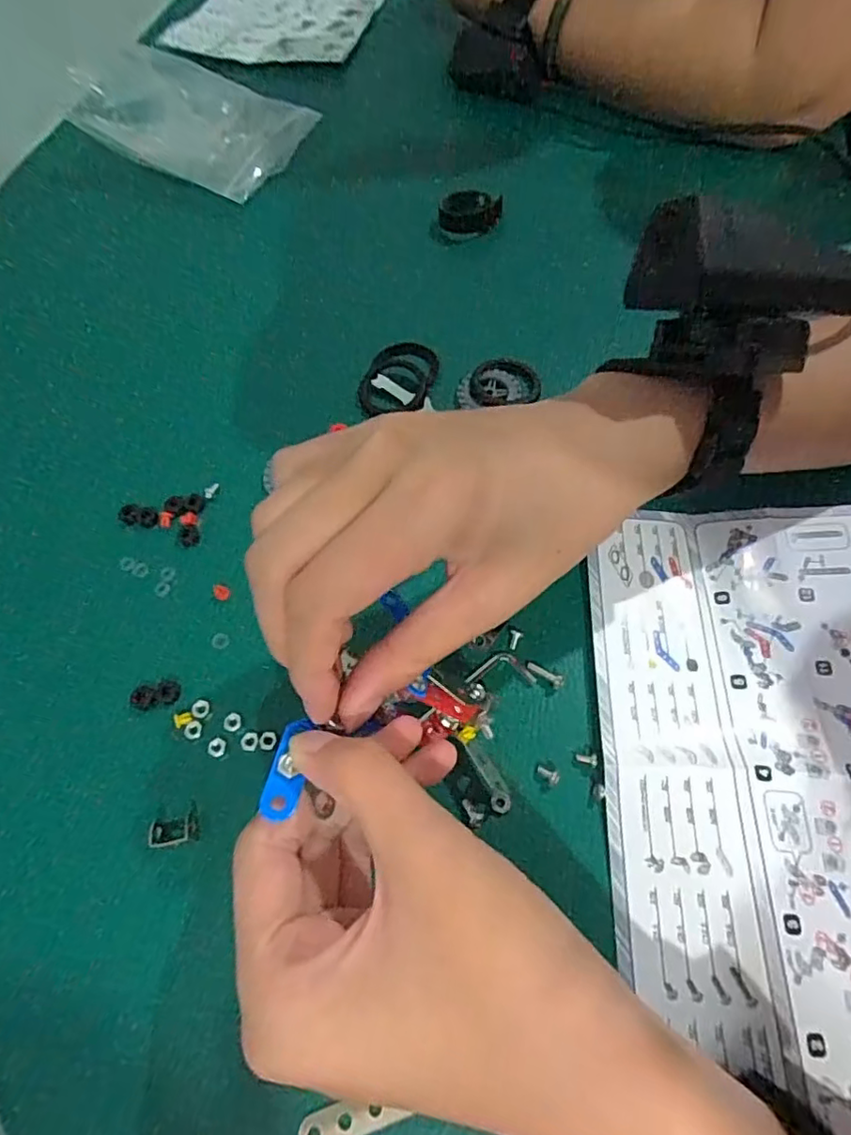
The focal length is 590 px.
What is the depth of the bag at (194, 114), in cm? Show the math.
Edge pixels: (71, 72), (290, 162)
True size ≈ 17.5 cm
Apparent size = √((290 − 71)² + (162 − 72)²) = 237 px
Distance from the camera = focal length × true size / apparent size = 590 × 17.5 / 237 = 43.6 cm
